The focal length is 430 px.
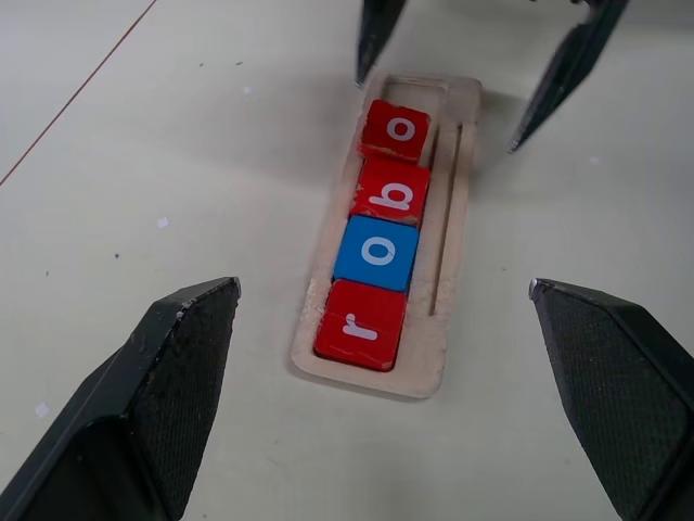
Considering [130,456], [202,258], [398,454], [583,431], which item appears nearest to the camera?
[130,456]

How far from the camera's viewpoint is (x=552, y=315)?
0.092m

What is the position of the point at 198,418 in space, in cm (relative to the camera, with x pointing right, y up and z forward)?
(-2.7, -2.8, 7.6)

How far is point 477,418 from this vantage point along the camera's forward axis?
153 millimetres

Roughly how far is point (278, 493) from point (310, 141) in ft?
0.518

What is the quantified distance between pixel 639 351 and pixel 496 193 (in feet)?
0.463

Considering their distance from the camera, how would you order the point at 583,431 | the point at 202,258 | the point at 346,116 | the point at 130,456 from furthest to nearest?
the point at 346,116 > the point at 202,258 > the point at 583,431 > the point at 130,456

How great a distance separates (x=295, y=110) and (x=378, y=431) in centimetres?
16.4

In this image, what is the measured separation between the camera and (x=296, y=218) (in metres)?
0.197

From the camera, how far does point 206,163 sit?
214 mm

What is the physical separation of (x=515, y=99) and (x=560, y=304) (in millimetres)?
168

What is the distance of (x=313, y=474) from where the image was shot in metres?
0.148

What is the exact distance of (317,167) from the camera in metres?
0.210

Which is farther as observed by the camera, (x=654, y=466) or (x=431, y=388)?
(x=431, y=388)

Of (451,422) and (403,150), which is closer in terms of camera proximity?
(451,422)

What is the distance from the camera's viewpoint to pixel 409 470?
147 millimetres

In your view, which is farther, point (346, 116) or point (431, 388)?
point (346, 116)

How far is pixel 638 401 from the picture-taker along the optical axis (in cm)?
6.5

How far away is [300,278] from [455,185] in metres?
0.083

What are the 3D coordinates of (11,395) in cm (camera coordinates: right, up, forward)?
(-13.2, -5.3, 16.6)

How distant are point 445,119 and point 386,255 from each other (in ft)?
0.283

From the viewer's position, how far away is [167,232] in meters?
0.197

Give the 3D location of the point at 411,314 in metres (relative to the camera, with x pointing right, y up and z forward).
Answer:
(0.025, -0.021, 0.170)
